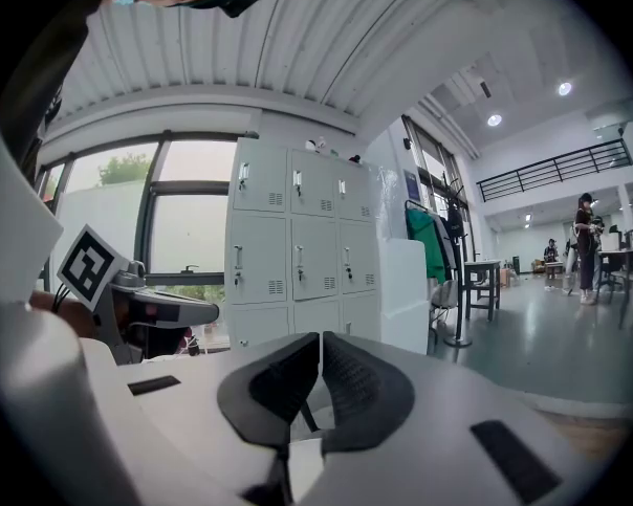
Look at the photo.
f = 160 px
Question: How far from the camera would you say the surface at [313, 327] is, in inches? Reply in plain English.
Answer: The surface at [313, 327] has a depth from the camera of 32.3 in.

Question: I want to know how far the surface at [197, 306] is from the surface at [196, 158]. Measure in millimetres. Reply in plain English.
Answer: Between the surface at [197, 306] and the surface at [196, 158], the distance is 1882 mm.

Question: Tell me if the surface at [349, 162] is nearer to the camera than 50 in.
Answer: yes

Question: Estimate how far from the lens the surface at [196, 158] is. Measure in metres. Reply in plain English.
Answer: The distance from the camera to the surface at [196, 158] is 1.280 m.

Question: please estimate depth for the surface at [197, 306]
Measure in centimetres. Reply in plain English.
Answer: Looking through the camera, the surface at [197, 306] is about 15.8 cm away.

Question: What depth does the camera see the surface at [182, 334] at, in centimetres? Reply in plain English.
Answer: The surface at [182, 334] has a depth from the camera of 16.4 cm.

